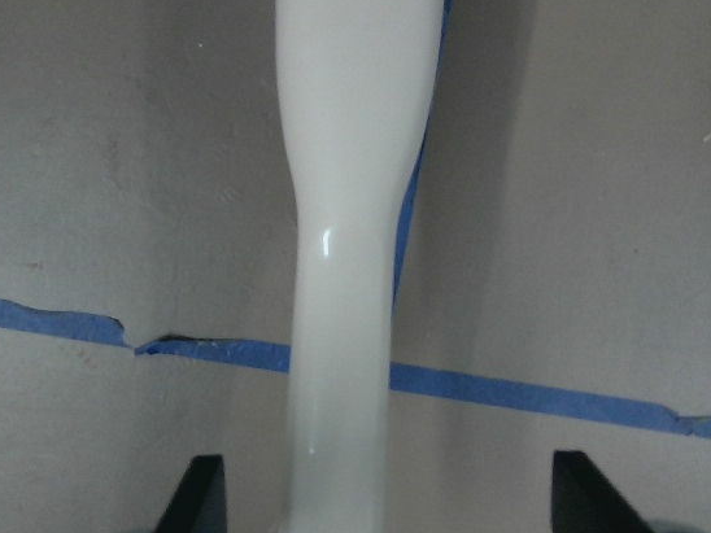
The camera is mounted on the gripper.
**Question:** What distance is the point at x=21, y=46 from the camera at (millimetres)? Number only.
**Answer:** 180

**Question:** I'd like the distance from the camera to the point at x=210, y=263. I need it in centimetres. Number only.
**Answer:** 20

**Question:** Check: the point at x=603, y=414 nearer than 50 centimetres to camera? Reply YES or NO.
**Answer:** YES

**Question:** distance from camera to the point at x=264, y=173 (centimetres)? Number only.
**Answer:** 19

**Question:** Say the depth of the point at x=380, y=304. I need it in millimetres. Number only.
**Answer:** 147

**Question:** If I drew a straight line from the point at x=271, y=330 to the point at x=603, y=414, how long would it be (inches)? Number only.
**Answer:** 5

